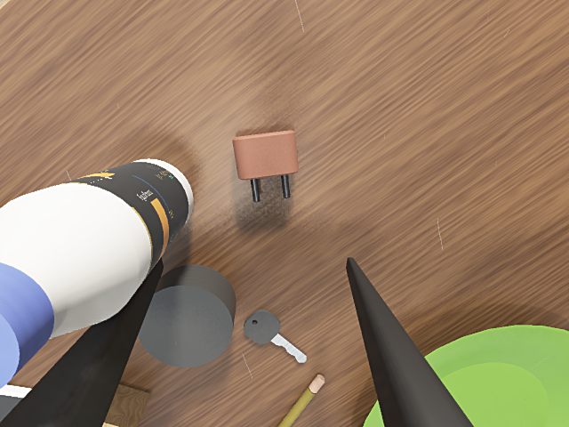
### closest to cam between the plug at [266, 158] and pixel [349, 239]? Return JSON.
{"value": "plug at [266, 158]"}

### what depth is the cap at [189, 317] at
(in inches) Return JSON.
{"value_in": 7.9}

### Taking depth into account, what's the distance between the bottle at [83, 252] and the cap at [189, 317] in inches? Return JSON.
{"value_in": 4.6}

### Say which is more distant from the camera: the bottle at [83, 252] or pixel [484, 188]. Return JSON.
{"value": "pixel [484, 188]"}

### What's the camera's distance to the key at [269, 333] in inches? Return JSON.
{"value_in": 9.4}

### What depth does the camera see pixel [477, 23] at in inches? Return JSON.
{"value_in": 7.7}

